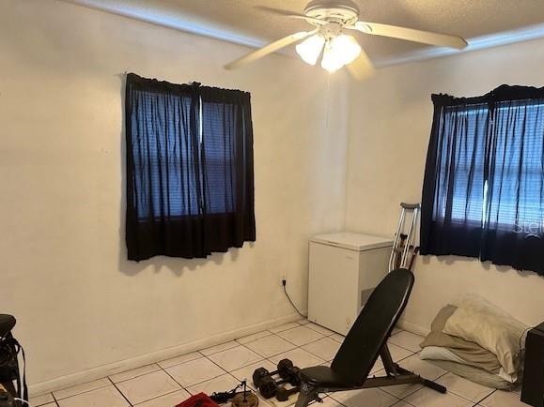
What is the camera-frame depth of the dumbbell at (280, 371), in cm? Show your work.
Edges: (252, 373), (294, 366)
True span across the line of sight ≈ 30.2 cm
Span in the image = √((294 − 252)² + (373 − 366)²) = 43 px
Focal length ≈ 410 px
Distance = focal length × true span ÷ span in the image = 410 × 30.2 ÷ 43 = 288.0 cm
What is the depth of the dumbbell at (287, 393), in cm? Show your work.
Edges: (276, 391), (299, 391)
True span across the line of sight ≈ 15.4 cm
Span in the image = 299 − 276 = 23 px
Distance = focal length × true span ÷ span in the image = 410 × 15.4 ÷ 23 = 274.5 cm
